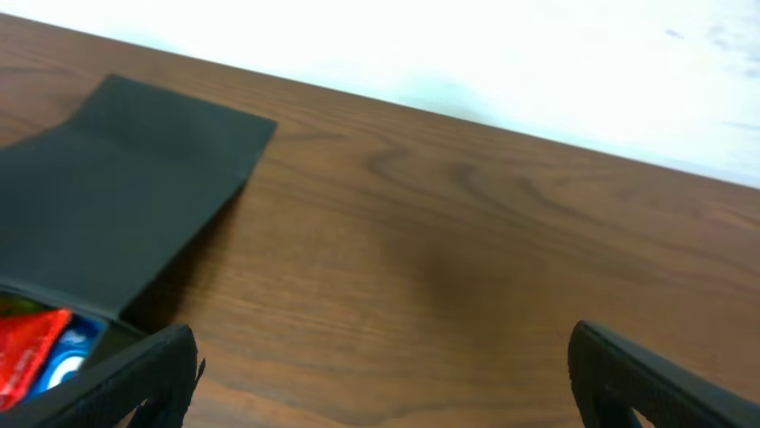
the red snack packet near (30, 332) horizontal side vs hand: Left.
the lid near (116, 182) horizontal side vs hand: Left.
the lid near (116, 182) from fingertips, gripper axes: Left 239 mm, down 49 mm, forward 256 mm.
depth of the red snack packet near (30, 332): 258 mm.
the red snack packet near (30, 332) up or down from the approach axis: Down.
